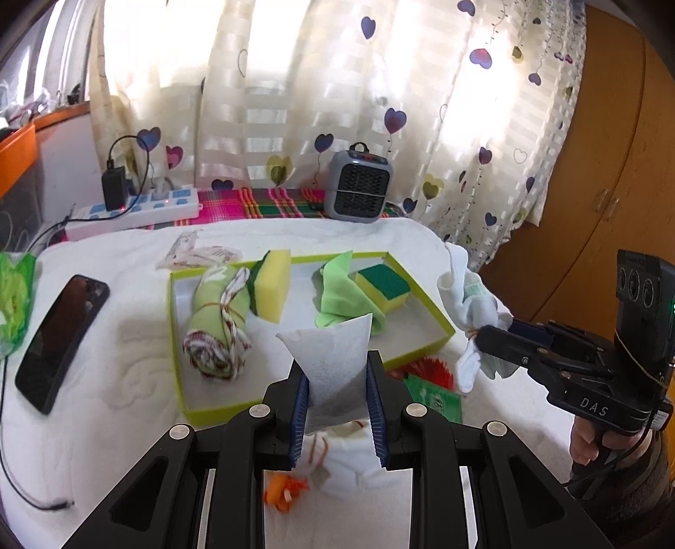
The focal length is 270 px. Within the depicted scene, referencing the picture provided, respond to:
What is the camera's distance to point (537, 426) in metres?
0.229

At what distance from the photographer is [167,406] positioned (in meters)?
0.166

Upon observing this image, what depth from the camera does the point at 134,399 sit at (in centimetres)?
15.7

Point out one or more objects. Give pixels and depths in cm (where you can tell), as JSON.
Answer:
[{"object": "orange scrap", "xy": [285, 490], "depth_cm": 13.3}, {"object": "wooden wardrobe", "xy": [605, 169]}, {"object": "rolled green towel", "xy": [215, 325], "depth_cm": 18.9}, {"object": "black phone", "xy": [61, 343]}, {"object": "lime-edged shallow box", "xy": [194, 414], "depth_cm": 14.5}, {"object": "upright yellow sponge", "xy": [272, 286], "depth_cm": 23.8}]

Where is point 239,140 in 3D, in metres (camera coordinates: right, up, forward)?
(-0.181, 0.253, 0.432)

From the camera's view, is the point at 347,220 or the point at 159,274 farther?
the point at 347,220

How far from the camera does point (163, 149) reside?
36.4 centimetres

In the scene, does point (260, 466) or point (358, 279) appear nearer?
point (260, 466)

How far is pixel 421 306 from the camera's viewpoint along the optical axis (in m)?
0.318

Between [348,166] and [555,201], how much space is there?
0.878 m

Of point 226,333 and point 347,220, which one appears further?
point 347,220

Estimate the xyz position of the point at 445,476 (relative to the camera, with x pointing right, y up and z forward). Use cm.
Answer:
(2.7, -4.9, 4.7)

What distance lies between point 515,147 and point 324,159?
64.9cm

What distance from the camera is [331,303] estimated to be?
0.282 m

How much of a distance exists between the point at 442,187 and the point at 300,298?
0.621m

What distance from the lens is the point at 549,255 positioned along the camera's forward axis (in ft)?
2.617

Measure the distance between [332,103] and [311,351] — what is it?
0.500 meters

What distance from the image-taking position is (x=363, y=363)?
4.22 inches
